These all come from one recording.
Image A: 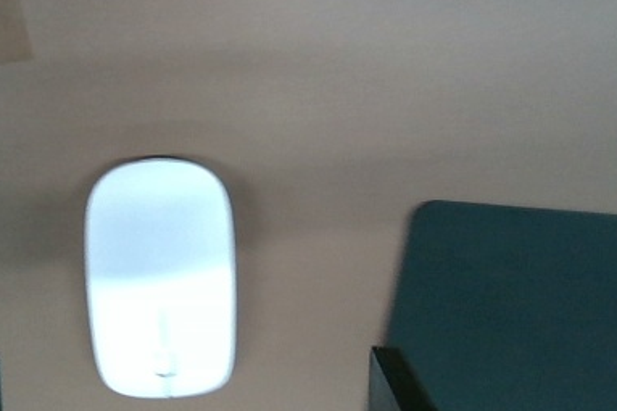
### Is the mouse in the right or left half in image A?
left

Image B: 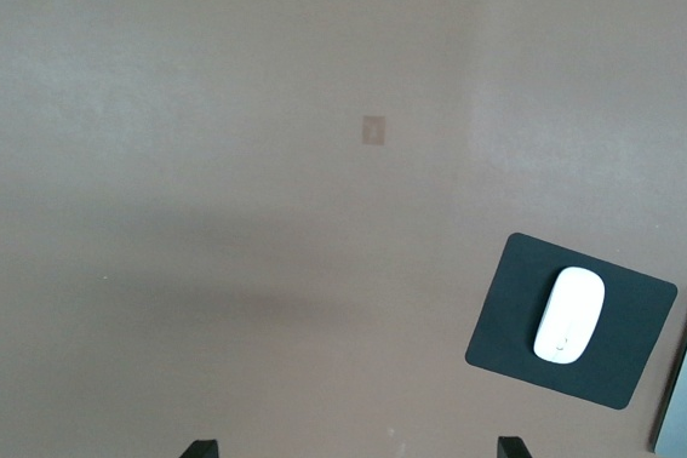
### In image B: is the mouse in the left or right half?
right

